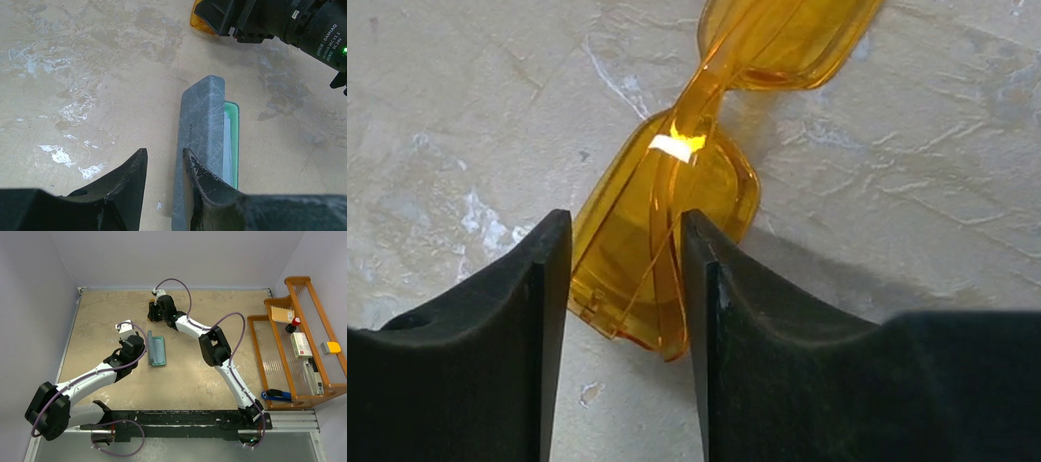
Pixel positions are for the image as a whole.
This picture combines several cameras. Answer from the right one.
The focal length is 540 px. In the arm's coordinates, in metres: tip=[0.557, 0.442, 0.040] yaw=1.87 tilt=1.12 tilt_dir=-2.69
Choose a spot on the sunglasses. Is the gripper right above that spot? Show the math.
Sunglasses: at (690, 136)
Where the gripper would land: (633, 222)
Gap right in the image ≈ 0.018 m
Gap up in the image ≈ 0.024 m
Image right, in the arm's axes = (cos(yaw), sin(yaw)) = (cos(1.87), sin(1.87)) = (-0.295, 0.956)
Image up, in the arm's axes = (-sin(yaw), cos(yaw)) = (-0.956, -0.295)
Move = gap right × image right + gap up × image up = 0.018 × (-0.295, 0.956) + 0.024 × (-0.956, -0.295) = (-0.028, 0.010) m
New position = tip + move = (0.557, 0.442) + (-0.028, 0.010) = (0.529, 0.452) m
Length of the move = √((-0.028)² + 0.010²) = 0.030 m
Lined up (within 0.02 m)? 0.030 ≥ 0.02, so no
